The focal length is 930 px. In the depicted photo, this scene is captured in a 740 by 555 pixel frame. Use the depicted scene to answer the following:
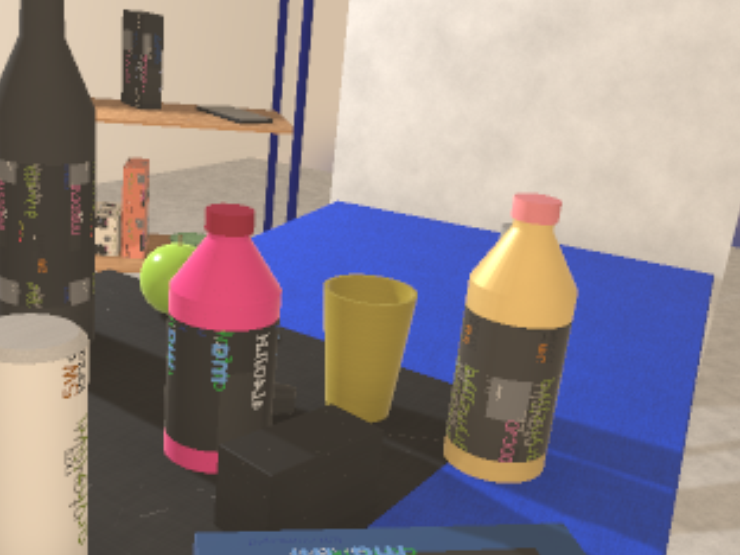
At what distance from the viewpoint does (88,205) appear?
714mm

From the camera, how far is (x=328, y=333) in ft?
2.165

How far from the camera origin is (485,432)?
23.73 inches

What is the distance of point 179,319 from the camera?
1.838ft

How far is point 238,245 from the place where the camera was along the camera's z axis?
1.838 ft

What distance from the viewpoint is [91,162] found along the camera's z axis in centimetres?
70.8

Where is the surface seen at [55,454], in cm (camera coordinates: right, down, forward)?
(-14.4, 8.1, 42.3)

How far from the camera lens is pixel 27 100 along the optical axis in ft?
2.186

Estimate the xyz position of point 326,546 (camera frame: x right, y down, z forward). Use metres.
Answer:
(-0.022, 0.133, 0.454)

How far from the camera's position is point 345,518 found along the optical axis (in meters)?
0.546

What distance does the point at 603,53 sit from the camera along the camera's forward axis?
3.815 ft
